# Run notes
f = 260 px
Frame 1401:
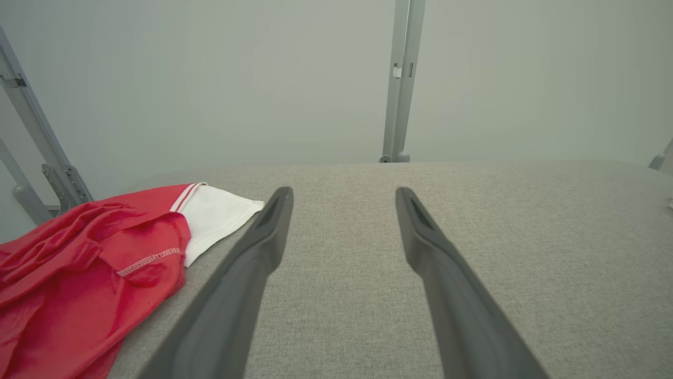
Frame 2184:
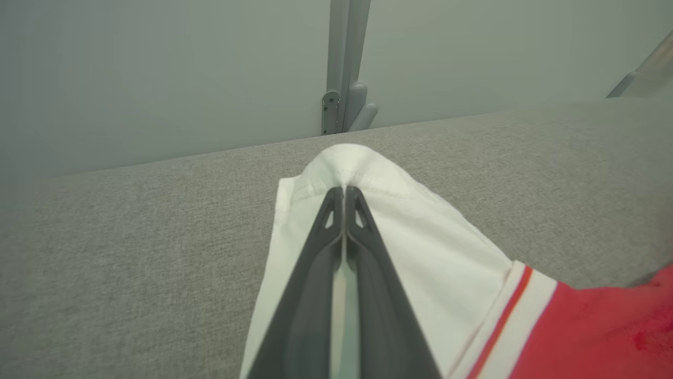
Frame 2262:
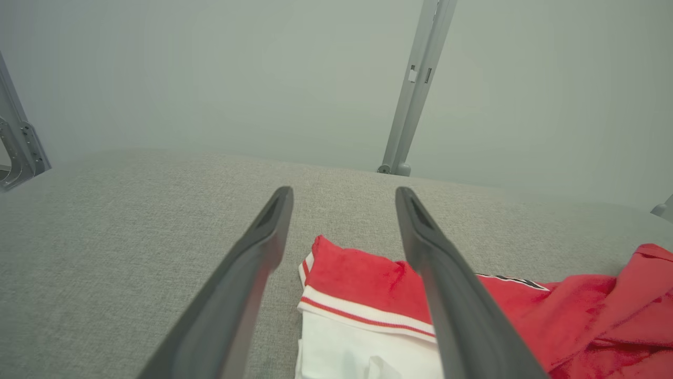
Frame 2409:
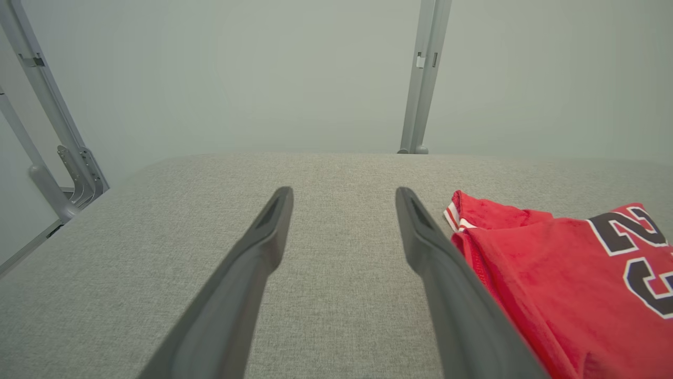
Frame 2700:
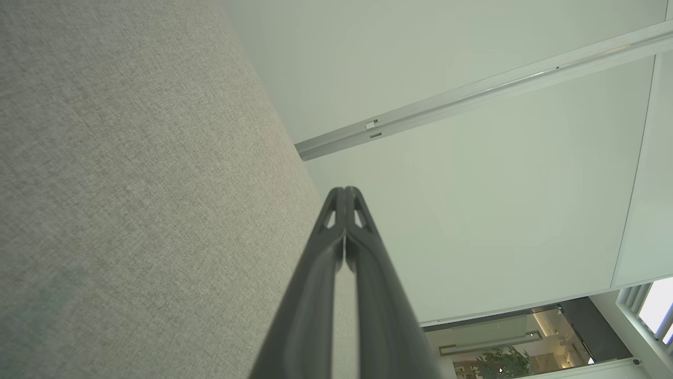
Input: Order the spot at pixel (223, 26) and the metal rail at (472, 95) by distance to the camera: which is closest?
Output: Going with the spot at pixel (223, 26).
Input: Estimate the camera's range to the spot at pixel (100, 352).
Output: Maybe 12.3 cm.
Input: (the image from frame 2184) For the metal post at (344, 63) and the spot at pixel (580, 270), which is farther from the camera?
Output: The metal post at (344, 63) is further away.
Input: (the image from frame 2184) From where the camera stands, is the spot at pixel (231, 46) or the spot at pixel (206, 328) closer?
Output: The spot at pixel (206, 328) is nearer the lens.
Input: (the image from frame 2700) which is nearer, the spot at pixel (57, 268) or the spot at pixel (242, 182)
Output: The spot at pixel (57, 268) is nearer the lens.
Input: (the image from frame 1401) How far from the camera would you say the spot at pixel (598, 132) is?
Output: Approximately 79.3 cm.
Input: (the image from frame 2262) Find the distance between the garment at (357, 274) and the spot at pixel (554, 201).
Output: 41.5 cm
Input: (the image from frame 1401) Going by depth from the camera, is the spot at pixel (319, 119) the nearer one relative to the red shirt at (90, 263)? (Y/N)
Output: N.
